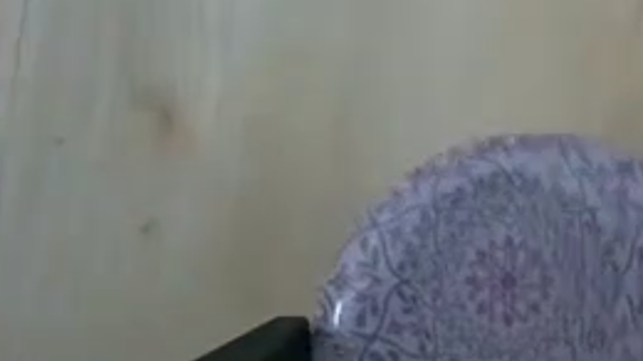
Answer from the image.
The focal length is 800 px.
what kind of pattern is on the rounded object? a floral pattern
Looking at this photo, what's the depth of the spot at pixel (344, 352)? From the lens, the spot at pixel (344, 352) is about 105 millimetres away.
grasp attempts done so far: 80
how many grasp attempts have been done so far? 80 grasp attempts
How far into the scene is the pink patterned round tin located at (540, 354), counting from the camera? In this image, the depth of the pink patterned round tin located at (540, 354) is roughly 99 millimetres.
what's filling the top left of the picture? a pale wooden surface
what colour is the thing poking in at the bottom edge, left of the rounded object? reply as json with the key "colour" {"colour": "black"}
